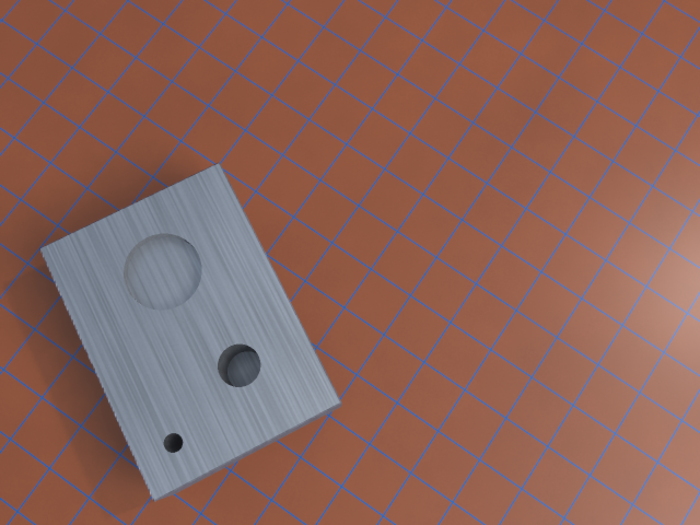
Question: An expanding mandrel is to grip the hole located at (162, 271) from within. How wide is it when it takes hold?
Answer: About 29 millimetres.

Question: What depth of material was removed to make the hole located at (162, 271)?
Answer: About 6 millimetres.

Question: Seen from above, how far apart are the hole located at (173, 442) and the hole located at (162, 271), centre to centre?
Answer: About 62 millimetres.

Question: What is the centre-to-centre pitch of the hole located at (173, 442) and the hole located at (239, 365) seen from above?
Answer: About 35 millimetres.

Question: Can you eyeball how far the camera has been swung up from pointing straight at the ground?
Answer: About 12°.

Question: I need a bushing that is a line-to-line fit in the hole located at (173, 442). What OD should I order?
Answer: About 7 millimetres.

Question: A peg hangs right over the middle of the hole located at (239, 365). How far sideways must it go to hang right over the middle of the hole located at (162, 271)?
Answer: About 45 millimetres.

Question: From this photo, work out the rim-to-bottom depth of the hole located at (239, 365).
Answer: About 26 millimetres.

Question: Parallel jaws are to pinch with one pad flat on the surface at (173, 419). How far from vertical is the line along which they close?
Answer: About 0°.

